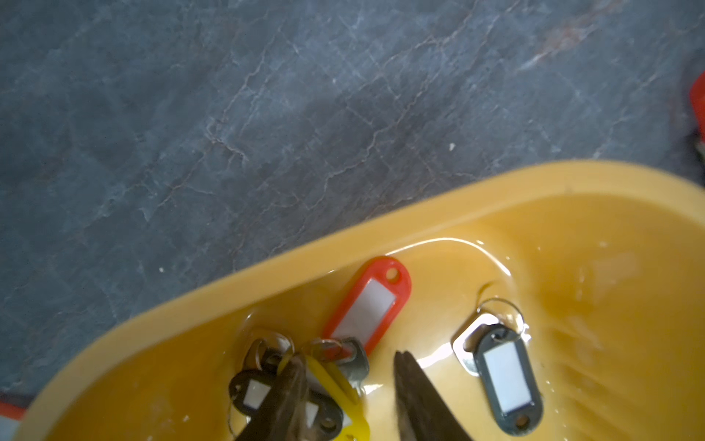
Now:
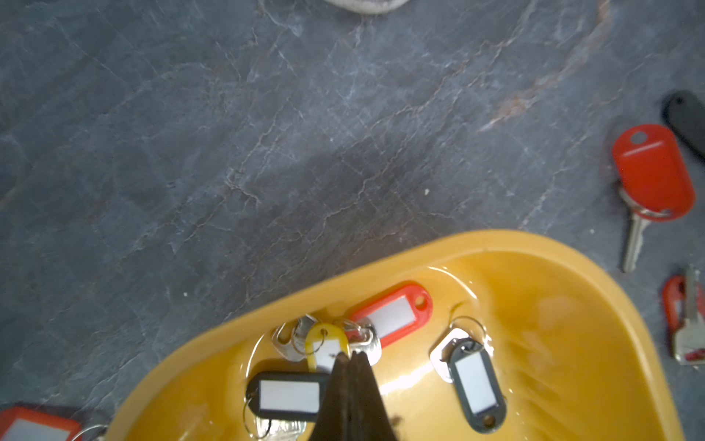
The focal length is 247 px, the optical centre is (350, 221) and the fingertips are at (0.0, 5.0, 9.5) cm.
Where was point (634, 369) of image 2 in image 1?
out of view
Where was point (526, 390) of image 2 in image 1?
[569, 387]
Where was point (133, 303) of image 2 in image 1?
[100, 280]
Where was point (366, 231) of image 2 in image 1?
[376, 195]
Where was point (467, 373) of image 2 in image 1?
[498, 365]
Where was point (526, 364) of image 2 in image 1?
[571, 355]
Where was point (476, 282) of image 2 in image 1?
[512, 257]
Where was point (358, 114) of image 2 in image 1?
[367, 48]
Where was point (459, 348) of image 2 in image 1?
[488, 337]
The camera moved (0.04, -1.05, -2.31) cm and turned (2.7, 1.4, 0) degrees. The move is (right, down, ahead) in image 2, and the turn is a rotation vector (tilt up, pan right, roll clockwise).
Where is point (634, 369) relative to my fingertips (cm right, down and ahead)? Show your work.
In image 1: out of view, so can't triangulate
Depth: about 7.5 cm
Right of the camera: about 8.8 cm
Down from the camera: about 4.2 cm
From the fingertips = (right, down, depth) - fingertips = (8.8, 4.2, 7.5) - (0.0, 5.0, 9.5) = (8.8, -0.8, -2.0) cm
Is that point where the fingertips would close? no
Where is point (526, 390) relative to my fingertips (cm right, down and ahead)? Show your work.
In image 1: (569, 387)
Lens distortion: small
With the camera's turn undone = (569, 387) rotated by (-2.7, -1.4, 0) degrees = (565, 401)
Disparity in x = 565 - 526 = 39 px
Pixels from centre = 565 - 350 = 215 px
Depth = (focal length * move right - pixels from centre * move ahead) / disparity = (247 * 0.04 - 215 * (-2.31)) / 39 = (9.88 - (-496.65)) / 39 = 506.53 / 39 = 13.0 cm
Right of the camera: about 9.3 cm
Down from the camera: about 8.4 cm
From the fingertips = (right, down, depth) - fingertips = (9.3, 8.4, 13.0) - (0.0, 5.0, 9.5) = (9.3, 3.4, 3.5) cm
Is that point where the fingertips would close? no
